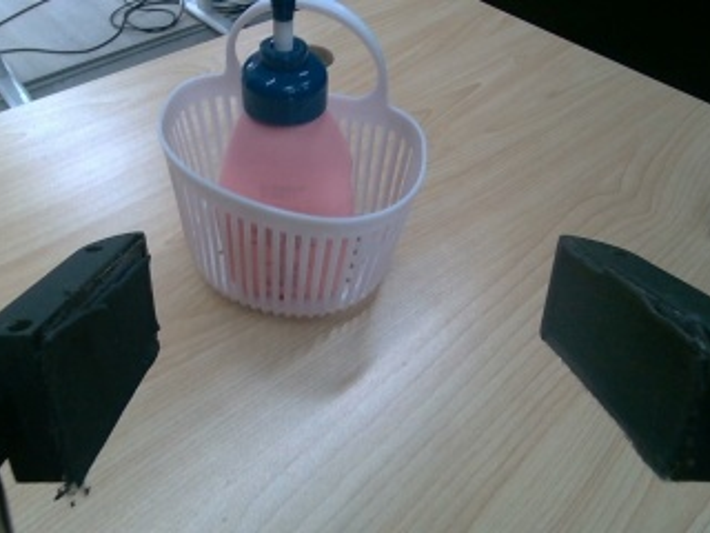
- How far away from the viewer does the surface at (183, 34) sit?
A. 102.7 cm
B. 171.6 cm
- B
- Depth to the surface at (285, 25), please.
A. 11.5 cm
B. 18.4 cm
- B
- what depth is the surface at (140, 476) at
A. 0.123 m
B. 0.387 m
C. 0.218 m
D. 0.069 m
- C
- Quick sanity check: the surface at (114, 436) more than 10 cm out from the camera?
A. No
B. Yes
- B
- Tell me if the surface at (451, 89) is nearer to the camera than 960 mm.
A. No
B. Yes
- B
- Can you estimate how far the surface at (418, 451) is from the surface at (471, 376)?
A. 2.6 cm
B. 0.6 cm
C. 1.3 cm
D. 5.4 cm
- D
